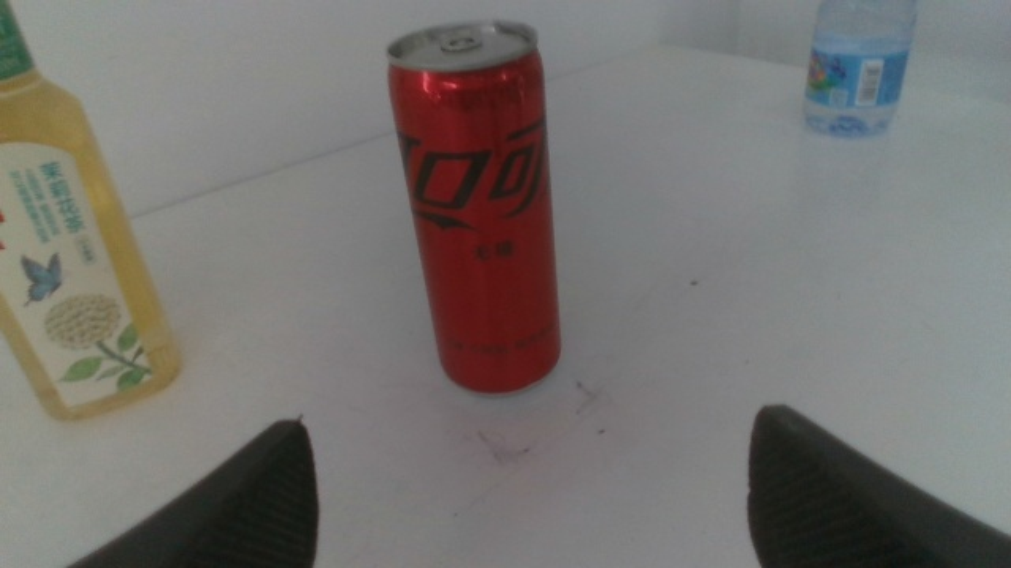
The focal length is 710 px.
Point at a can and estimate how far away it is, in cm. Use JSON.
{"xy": [481, 205], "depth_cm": 25.7}
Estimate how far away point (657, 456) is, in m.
0.279
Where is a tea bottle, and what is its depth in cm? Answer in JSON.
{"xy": [71, 270], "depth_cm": 29.8}
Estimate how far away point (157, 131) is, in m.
0.505
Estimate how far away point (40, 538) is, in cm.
27.0
